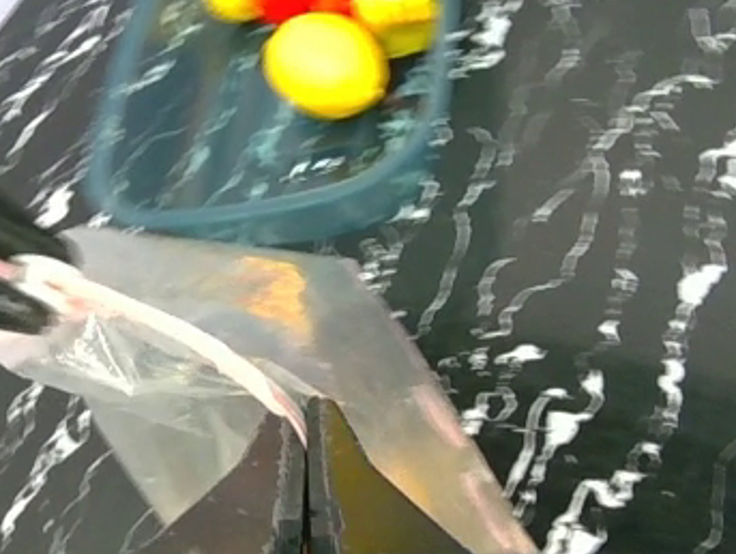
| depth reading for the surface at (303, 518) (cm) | 9.3 |
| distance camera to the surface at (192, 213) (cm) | 53.9 |
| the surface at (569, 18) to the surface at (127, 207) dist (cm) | 33.6 |
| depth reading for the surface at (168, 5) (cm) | 72.6 |
